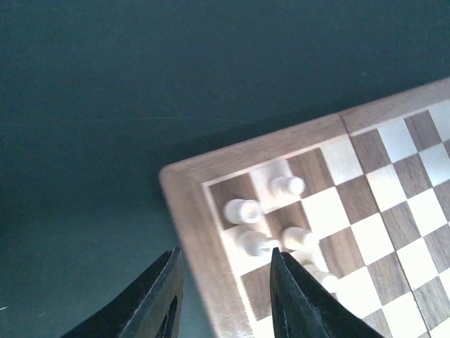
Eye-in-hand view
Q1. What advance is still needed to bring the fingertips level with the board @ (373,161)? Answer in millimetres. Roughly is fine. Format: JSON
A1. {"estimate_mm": 125}

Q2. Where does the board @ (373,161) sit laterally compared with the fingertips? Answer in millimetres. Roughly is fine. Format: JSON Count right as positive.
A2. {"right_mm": 112}

